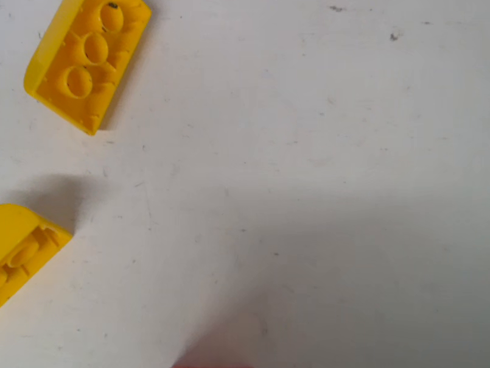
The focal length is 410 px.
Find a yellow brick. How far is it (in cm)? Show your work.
Position in the image: (87, 42)
Opposite edges: (50, 24), (128, 62)
Apparent span = √((128 − 50)² + (62 − 24)²) = 87 px
True span ≈ 3.5 cm
Depth = focal length × true span ÷ apparent span = 410 × 3.5 ÷ 87 = 16.5 cm
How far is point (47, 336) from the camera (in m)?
0.166
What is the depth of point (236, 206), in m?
0.175
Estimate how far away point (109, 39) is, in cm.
18.5
